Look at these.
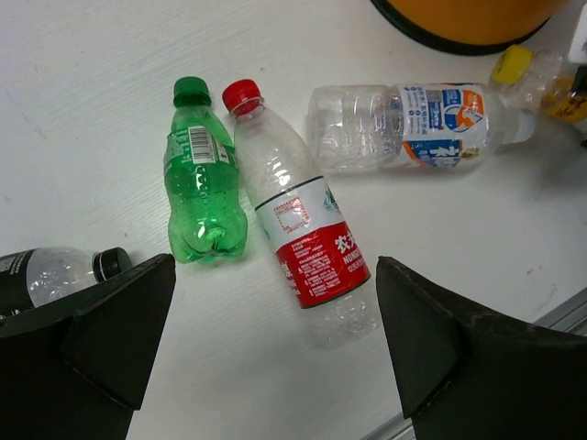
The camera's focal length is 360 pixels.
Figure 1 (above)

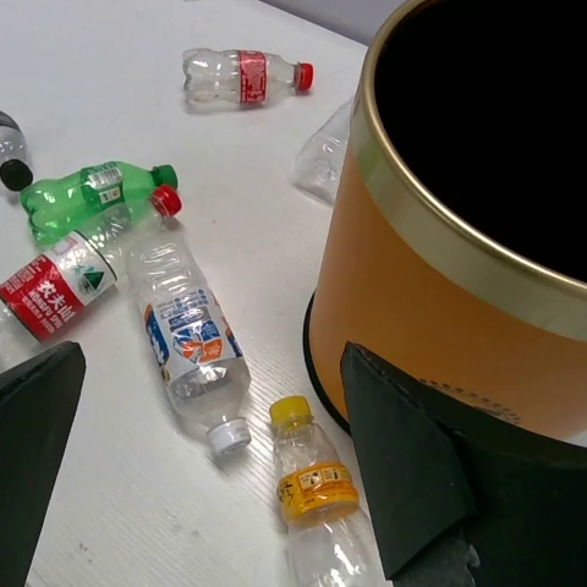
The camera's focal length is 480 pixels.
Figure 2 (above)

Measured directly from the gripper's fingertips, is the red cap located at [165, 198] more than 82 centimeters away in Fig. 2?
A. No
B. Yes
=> A.
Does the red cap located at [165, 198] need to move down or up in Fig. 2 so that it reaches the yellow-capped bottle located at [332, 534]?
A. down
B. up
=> A.
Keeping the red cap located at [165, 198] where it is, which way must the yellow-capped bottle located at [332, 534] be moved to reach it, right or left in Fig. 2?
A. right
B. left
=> B.
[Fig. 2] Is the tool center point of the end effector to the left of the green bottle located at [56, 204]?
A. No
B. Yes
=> A.
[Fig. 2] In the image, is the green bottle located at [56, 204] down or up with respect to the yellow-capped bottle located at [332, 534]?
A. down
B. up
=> B.
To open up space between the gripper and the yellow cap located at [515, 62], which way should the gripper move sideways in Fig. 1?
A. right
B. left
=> B.
